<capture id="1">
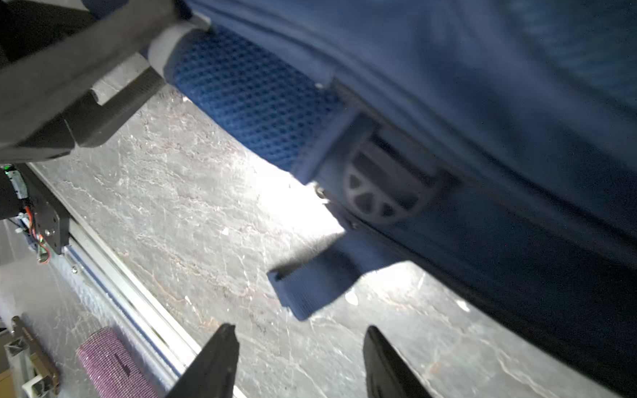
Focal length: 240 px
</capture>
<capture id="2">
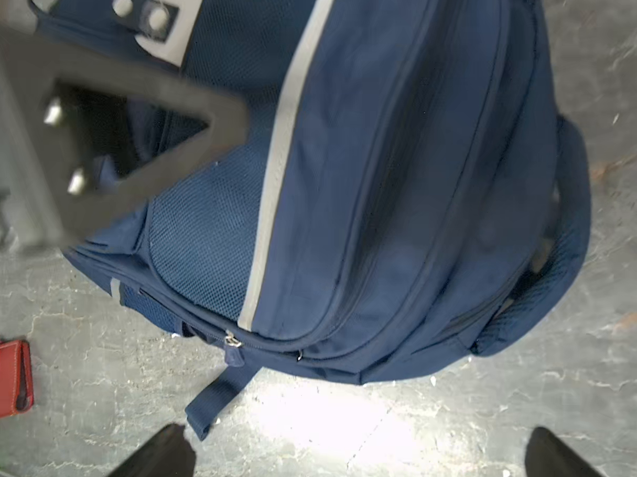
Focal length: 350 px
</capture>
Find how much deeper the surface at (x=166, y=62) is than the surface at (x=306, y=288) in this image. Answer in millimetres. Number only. 71
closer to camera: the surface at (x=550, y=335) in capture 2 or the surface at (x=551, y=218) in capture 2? surface at (x=551, y=218) in capture 2
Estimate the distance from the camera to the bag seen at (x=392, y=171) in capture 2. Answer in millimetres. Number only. 175
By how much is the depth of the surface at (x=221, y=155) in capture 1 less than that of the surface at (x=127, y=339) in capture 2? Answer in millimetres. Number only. 235
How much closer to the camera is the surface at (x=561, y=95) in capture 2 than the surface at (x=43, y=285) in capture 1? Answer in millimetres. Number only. 121
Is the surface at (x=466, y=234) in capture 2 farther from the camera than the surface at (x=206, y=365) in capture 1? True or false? True
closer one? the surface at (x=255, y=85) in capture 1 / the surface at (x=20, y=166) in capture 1 surface at (x=255, y=85) in capture 1
